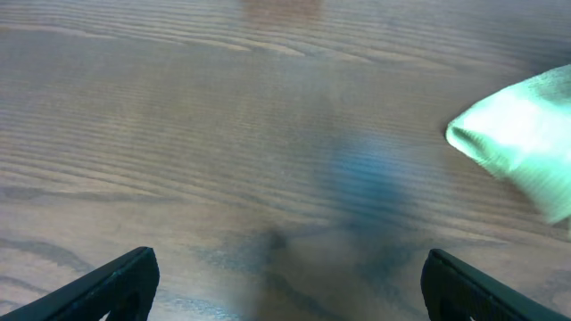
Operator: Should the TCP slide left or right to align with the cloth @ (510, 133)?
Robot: right
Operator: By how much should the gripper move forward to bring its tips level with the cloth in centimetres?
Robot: 16.3cm
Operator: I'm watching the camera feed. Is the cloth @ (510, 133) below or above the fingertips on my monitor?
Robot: above
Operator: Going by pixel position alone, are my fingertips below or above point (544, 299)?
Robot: above
